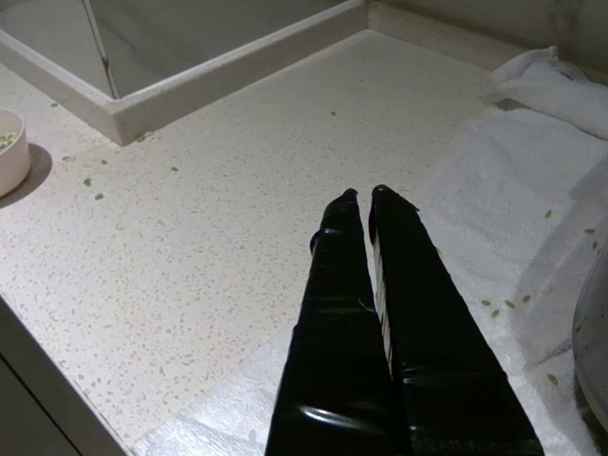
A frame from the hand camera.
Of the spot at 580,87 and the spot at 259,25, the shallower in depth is the spot at 580,87.
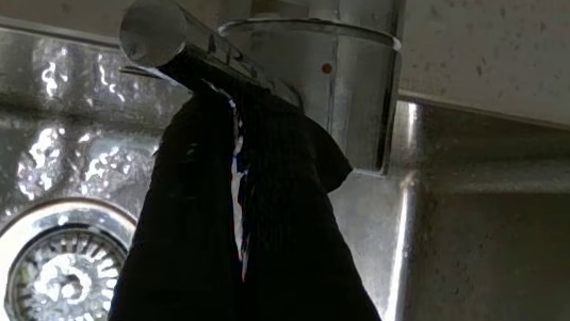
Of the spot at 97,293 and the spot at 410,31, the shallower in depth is the spot at 410,31.
